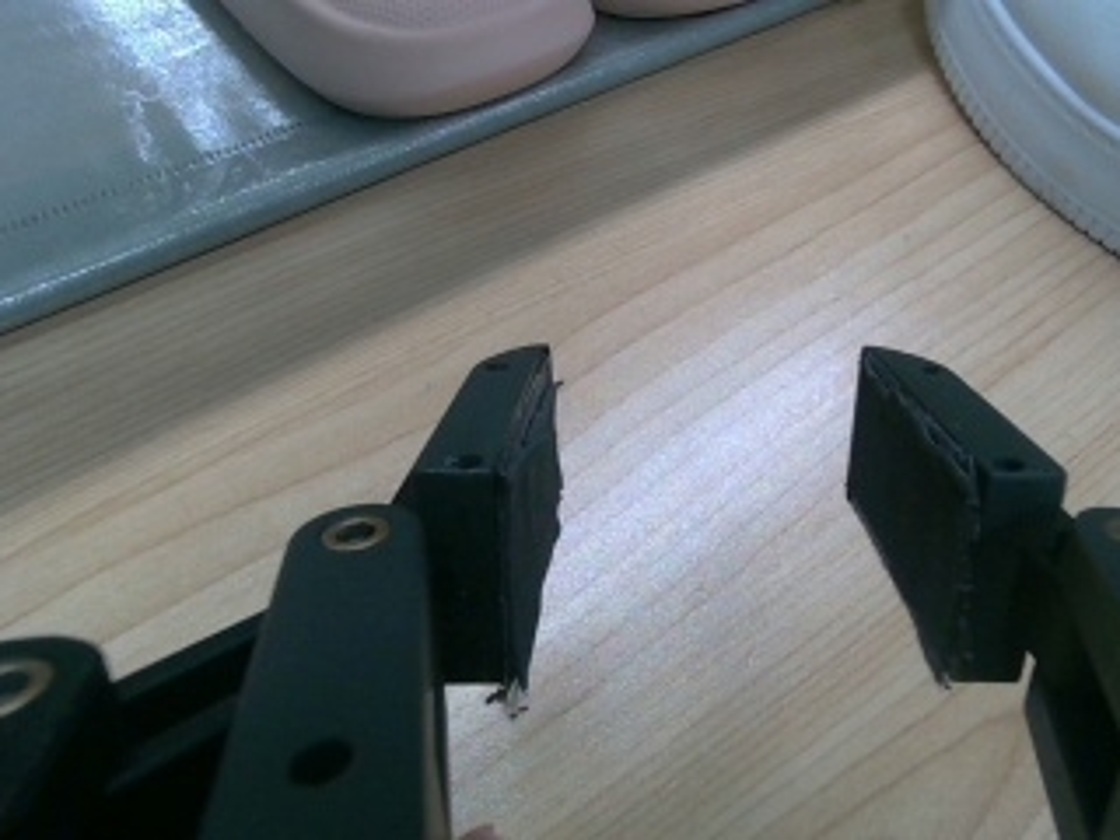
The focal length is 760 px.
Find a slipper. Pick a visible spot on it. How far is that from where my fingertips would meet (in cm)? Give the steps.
Where the fingertips would meet: pixel (725, 433), depth ≈ 11.2 cm
Slipper: pixel (414, 43), depth ≈ 19.0 cm
Ahead = object depth - fingertip depth = 19.0 - 11.2 = 7.8 cm
Right of the fingertips ≈ -7.1 cm
Down from the fingertips ≈ -9.7 cm
Distance = √(ahead² + right² + down²) = √(7.8² + (-7.1)² + (-9.7)²) = 14.3 cm
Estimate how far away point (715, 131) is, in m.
0.234
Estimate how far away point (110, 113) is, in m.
0.206
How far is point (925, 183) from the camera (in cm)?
23.4
